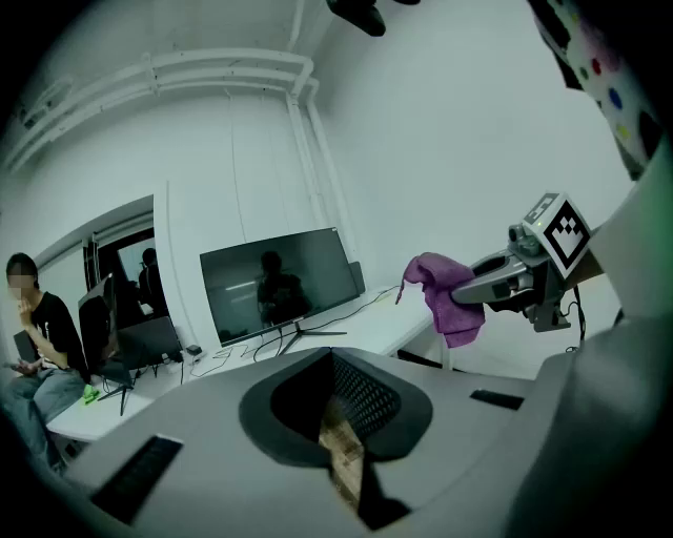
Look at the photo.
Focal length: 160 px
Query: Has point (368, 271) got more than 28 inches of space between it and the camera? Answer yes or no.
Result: Yes.
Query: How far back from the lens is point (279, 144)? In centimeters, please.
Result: Approximately 106.5 centimeters.
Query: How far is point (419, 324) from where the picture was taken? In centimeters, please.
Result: Approximately 56.4 centimeters.
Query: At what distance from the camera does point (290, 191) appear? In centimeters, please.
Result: Approximately 109.6 centimeters.
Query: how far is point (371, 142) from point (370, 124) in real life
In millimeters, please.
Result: Approximately 149 millimeters.
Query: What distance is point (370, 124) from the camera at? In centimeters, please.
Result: Approximately 91.3 centimeters.
